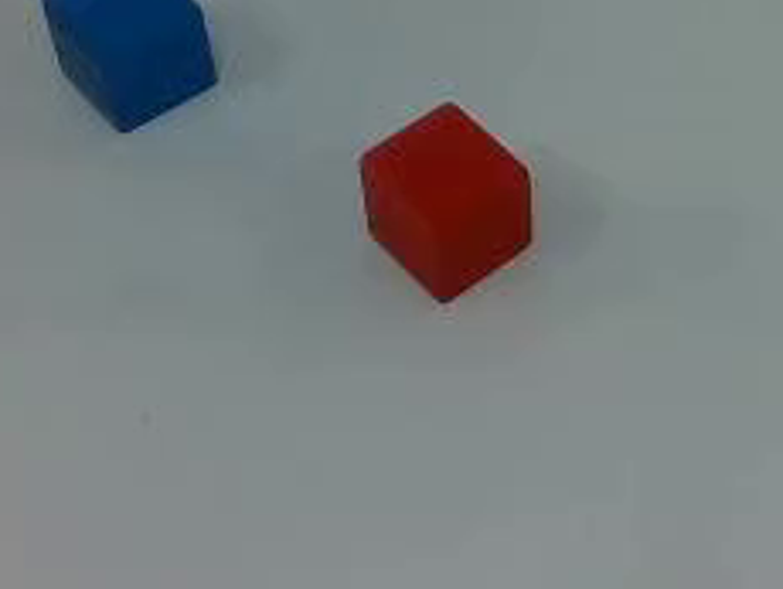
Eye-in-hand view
**Starting at the small blue block near x=131, y=39 in the picture, which direction, left or right, leads horizontally to the red block near x=444, y=199?**
Right.

**Sweeping across the image from its right edge, which of the small blue block near x=131, y=39 or the red block near x=444, y=199 would the gripper draw level with first?**
The red block.

